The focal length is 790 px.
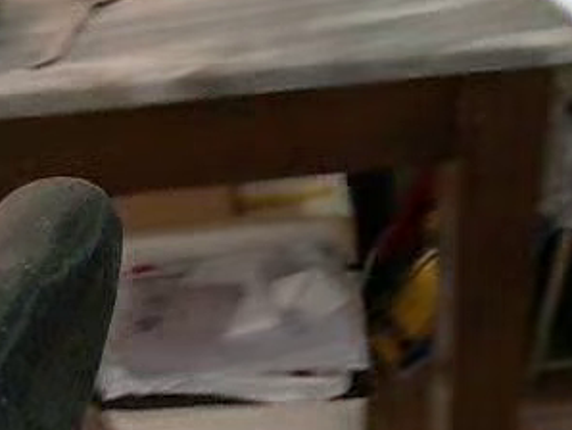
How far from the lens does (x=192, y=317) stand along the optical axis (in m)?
0.966

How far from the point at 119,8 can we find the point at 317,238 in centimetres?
54.4

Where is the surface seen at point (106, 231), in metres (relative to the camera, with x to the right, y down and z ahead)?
(-0.022, 0.002, 0.096)

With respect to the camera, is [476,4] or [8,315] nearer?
[8,315]

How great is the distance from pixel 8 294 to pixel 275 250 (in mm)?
968

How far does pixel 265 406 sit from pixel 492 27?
0.580 m

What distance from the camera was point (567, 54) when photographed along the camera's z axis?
45.2 cm

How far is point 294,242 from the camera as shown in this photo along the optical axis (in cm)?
104.8

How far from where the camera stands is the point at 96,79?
0.453 metres

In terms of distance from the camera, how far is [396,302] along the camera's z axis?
107.7 cm

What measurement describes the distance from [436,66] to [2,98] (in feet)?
0.825

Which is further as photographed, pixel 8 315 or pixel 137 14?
pixel 137 14

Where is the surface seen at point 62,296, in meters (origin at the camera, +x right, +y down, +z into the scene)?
(-0.023, 0.008, 0.080)

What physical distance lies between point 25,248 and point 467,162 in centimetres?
45.9

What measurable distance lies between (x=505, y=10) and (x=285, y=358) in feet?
1.703

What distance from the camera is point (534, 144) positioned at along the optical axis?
1.668ft

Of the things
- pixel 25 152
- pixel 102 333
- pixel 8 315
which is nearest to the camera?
pixel 8 315

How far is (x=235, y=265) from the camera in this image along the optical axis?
1035mm

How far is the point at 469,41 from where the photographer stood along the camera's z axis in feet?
1.493

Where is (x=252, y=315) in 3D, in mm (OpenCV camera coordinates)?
(-40, 122, 951)

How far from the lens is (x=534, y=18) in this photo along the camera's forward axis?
0.478m

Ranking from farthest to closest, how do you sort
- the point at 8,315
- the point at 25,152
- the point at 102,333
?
1. the point at 25,152
2. the point at 102,333
3. the point at 8,315
